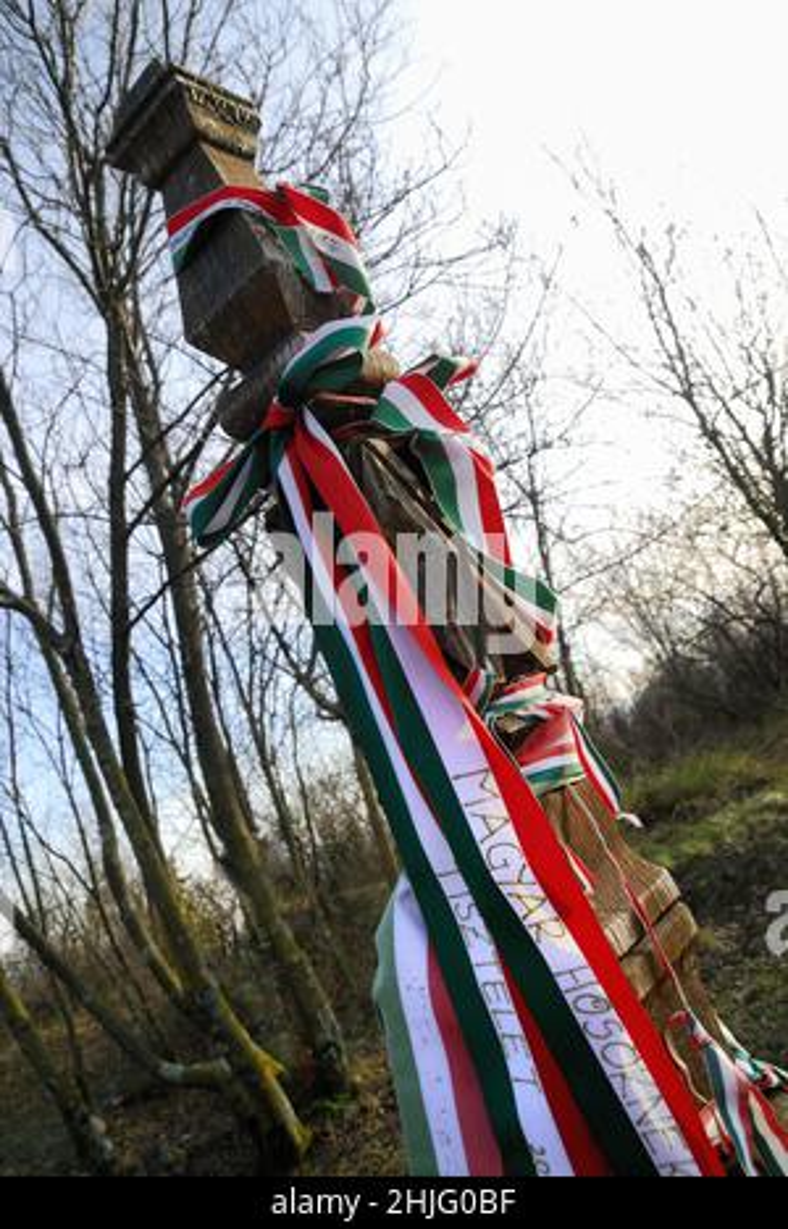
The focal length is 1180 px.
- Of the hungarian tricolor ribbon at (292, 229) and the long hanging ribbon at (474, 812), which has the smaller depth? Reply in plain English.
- Should be the long hanging ribbon.
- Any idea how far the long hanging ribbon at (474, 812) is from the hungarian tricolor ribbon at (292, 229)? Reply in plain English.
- It comes to 0.73 meters.
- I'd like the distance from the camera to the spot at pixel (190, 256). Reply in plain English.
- The spot at pixel (190, 256) sits about 1.45 meters away.
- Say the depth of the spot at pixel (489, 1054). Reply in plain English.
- Estimated at 1.14 meters.
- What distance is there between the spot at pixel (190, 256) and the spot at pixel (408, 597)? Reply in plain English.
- Just about 0.53 meters.
